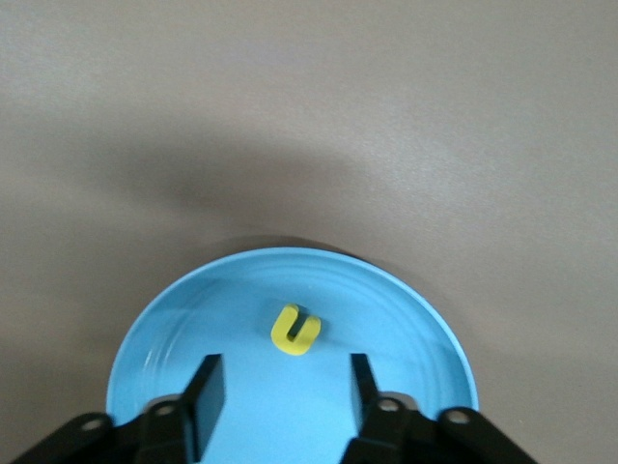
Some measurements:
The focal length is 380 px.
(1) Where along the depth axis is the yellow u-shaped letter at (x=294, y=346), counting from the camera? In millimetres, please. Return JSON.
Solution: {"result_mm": 195}
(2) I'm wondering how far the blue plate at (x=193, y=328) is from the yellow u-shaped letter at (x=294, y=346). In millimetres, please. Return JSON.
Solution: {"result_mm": 57}
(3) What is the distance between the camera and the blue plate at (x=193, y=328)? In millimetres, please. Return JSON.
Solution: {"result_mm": 205}
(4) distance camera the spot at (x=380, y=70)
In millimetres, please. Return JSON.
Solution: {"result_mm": 187}
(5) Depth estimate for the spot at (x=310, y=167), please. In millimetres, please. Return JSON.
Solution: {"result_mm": 197}
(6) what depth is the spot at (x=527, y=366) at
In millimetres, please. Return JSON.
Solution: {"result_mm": 212}
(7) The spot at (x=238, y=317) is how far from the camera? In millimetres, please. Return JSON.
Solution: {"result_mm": 205}
